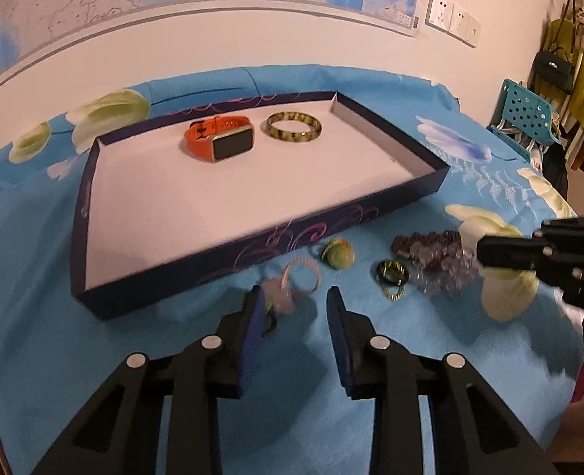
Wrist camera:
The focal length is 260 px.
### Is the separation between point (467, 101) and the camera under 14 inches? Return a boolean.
false

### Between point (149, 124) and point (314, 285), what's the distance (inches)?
around 8.8 inches

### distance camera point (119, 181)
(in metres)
around 0.183 metres

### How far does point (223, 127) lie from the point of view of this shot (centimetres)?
around 24.5 centimetres

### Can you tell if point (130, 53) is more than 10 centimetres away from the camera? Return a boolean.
true

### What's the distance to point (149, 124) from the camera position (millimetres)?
around 214 millimetres

